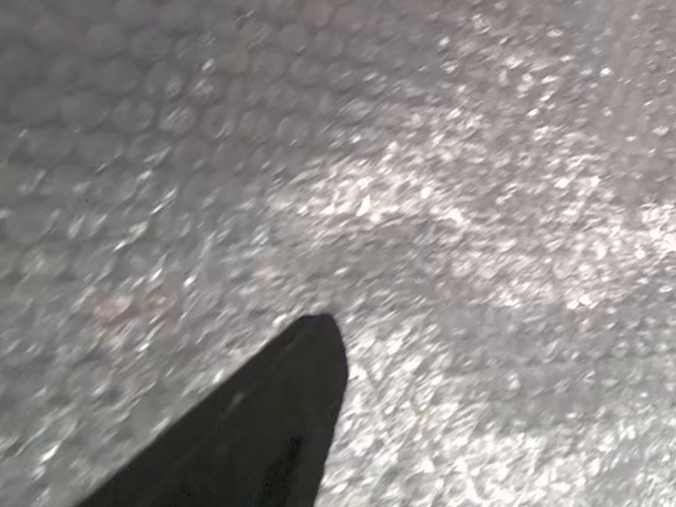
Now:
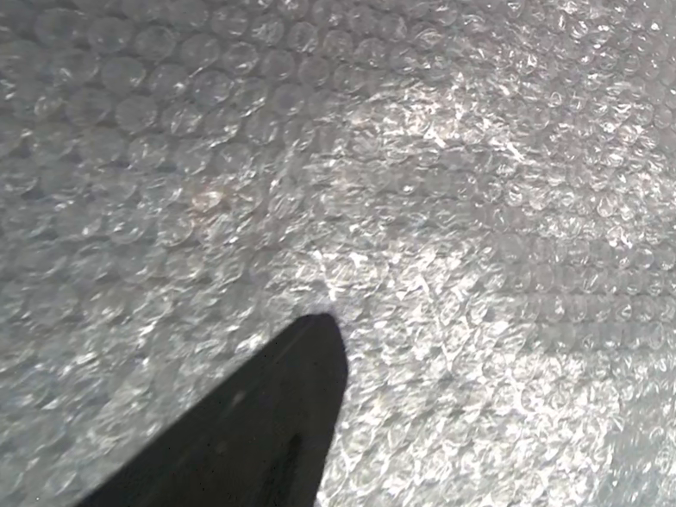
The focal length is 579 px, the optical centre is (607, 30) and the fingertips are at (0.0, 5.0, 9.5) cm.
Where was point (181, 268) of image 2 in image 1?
[85, 384]
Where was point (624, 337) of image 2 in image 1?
[587, 406]
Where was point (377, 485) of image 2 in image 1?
out of view
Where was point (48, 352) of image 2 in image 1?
out of view
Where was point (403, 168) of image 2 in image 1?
[334, 249]
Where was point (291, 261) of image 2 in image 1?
[211, 363]
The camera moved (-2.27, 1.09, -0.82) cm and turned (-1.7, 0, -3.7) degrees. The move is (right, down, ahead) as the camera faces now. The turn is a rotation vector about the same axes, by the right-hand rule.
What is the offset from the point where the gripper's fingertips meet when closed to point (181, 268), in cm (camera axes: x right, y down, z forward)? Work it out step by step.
In image 1: (85, 384)
Lens distortion: small
Without the rotation = (85, 384) rotated by (1.7, 0, 3.7) degrees = (73, 327)
Parallax in x = 73 - 181 = -108 px
Pixels from centre = 73 - 607 = -534 px
Depth = (focal length * move right - pixels from centre * move ahead) / parallax = (579 * (-2.27) - (-534) * (-0.82)) / (-108) = (-1314.33 - 437.88) / (-108) = -1752.21 / (-108) = 16.2 cm
Right of the camera ≈ -12.0 cm
Down from the camera ≈ 6.3 cm
Offset = (right, down, depth) - fingertips = (-12.0, 6.3, 16.2) - (0.0, 5.0, 9.5) = (-12.0, 1.3, 6.7) cm
Between the fingers? no
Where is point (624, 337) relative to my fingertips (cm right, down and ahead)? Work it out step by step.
In image 1: (587, 406)
Lens distortion: small
Without the rotation = (587, 406) rotated by (1.7, 0, 3.7) degrees = (564, 380)
Parallax in x = 564 - 624 = -60 px
Pixels from centre = 564 - 607 = -43 px
Depth = (focal length * move right - pixels from centre * move ahead) / parallax = (579 * (-2.27) - (-43) * (-0.82)) / (-60) = (-1314.33 - 35.26) / (-60) = -1349.59 / (-60) = 22.5 cm
Right of the camera ≈ 0.7 cm
Down from the camera ≈ 11.2 cm
Offset = (right, down, depth) - fingertips = (0.7, 11.2, 22.5) - (0.0, 5.0, 9.5) = (0.7, 6.2, 13.0) cm
Between the fingers? no
